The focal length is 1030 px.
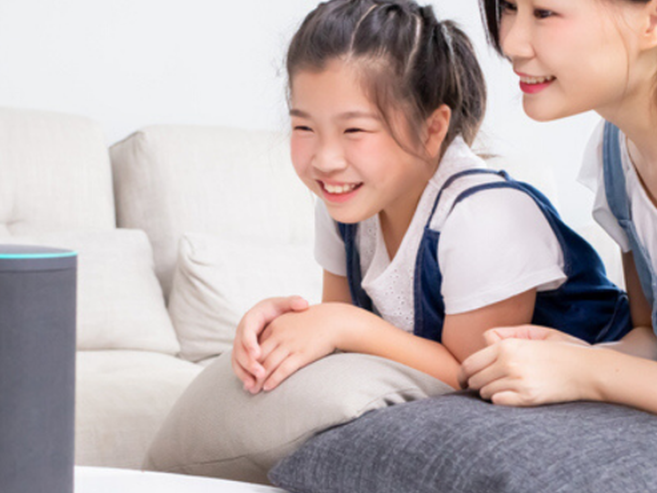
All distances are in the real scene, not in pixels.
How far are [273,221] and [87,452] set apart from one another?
3.23 ft

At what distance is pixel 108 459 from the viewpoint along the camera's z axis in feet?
5.09

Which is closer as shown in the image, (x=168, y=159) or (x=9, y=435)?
(x=9, y=435)

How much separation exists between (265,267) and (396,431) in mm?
1320

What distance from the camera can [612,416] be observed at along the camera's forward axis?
950 millimetres

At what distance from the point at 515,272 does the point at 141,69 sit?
1.56 m

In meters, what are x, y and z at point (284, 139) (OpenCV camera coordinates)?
(-0.11, -0.26, 2.52)

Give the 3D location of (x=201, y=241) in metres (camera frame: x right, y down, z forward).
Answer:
(-0.27, -0.01, 2.20)

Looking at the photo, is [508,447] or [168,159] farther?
[168,159]

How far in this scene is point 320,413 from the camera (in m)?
1.01

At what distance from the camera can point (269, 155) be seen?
8.16 feet

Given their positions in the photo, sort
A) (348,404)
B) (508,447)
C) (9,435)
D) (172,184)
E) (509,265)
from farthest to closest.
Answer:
(172,184) > (509,265) > (348,404) > (508,447) > (9,435)

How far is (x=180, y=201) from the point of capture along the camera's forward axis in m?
2.34

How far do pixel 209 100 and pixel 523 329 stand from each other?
166 centimetres

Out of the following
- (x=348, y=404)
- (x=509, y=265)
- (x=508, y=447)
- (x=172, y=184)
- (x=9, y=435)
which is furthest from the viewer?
(x=172, y=184)

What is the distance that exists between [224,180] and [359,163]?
1.08 meters

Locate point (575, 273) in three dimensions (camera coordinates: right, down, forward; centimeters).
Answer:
(33, 4, 140)

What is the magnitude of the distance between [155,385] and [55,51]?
109cm

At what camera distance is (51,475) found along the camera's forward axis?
597 millimetres

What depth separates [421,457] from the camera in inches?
34.9

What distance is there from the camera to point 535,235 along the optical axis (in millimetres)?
1313

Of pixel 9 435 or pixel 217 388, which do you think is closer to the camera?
pixel 9 435

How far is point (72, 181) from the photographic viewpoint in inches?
87.2
